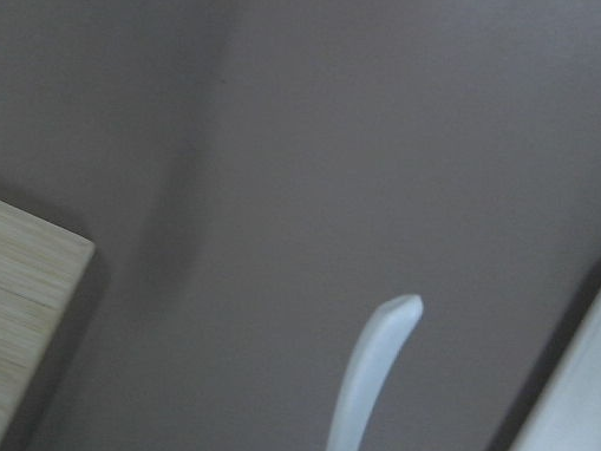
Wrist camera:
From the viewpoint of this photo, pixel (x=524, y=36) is 29.1 centimeters away.
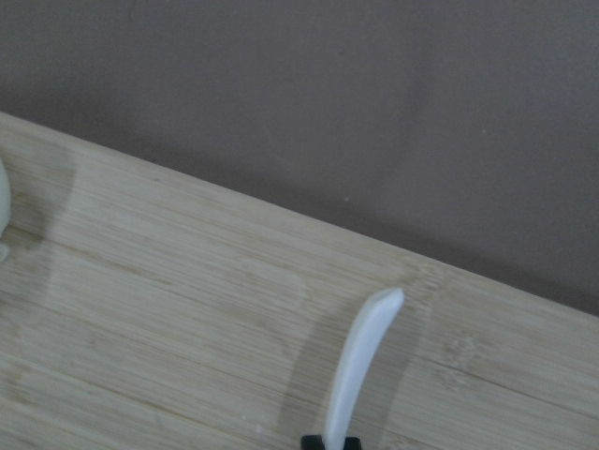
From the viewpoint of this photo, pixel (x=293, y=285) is 15.9 centimeters away.
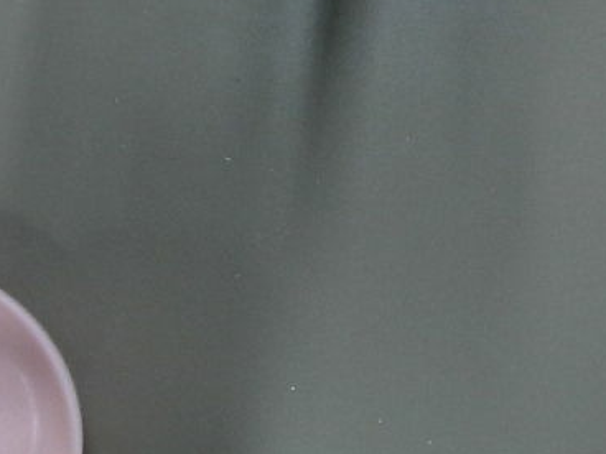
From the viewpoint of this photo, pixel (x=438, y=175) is 32.9 centimeters away.
